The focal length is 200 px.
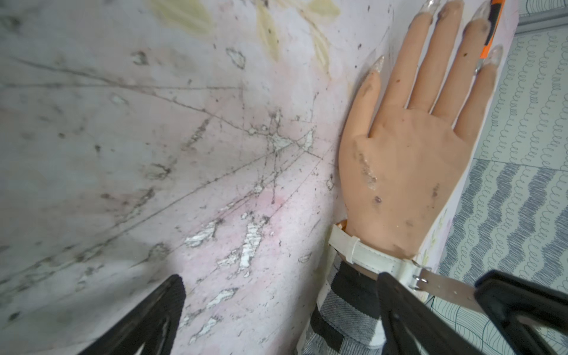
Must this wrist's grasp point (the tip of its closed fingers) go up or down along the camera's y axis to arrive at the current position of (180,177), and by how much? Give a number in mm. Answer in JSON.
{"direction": "up", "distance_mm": 48}

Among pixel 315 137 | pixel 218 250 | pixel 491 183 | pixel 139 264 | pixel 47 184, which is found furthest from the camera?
pixel 491 183

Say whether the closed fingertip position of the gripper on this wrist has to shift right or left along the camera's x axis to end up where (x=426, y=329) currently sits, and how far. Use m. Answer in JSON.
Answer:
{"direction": "right", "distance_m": 0.047}

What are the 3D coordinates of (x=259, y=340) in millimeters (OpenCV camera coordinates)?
(-17, 121, 154)

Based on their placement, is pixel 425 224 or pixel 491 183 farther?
pixel 491 183

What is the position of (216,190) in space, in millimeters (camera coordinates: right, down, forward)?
(-34, 9, 106)

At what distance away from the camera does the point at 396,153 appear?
0.14m

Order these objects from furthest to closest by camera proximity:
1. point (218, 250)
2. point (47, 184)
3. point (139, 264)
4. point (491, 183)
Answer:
point (491, 183) > point (218, 250) > point (139, 264) > point (47, 184)

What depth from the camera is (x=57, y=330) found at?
78mm

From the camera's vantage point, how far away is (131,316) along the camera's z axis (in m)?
0.07

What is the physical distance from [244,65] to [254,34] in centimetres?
1.6

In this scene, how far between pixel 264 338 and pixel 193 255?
10.2 cm

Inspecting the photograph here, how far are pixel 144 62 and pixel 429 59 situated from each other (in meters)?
0.18

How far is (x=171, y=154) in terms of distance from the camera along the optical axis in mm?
90

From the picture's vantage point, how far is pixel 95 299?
3.31 inches

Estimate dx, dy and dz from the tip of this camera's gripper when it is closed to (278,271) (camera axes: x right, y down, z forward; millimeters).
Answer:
(-2, 19, 55)

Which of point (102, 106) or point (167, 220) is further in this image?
point (167, 220)

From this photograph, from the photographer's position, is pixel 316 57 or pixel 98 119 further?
pixel 316 57

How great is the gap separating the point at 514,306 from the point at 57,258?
8.08 inches

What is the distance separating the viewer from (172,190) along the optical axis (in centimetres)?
9.3

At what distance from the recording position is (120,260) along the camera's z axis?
0.09 meters

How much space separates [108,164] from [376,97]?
165 mm

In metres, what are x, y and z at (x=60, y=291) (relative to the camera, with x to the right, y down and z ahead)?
(-0.085, 0.043, 0.077)

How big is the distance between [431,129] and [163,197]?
17.3 centimetres

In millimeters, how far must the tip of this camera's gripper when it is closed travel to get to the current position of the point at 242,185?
53

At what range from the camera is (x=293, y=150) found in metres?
0.13

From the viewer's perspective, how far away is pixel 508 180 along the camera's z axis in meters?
0.51
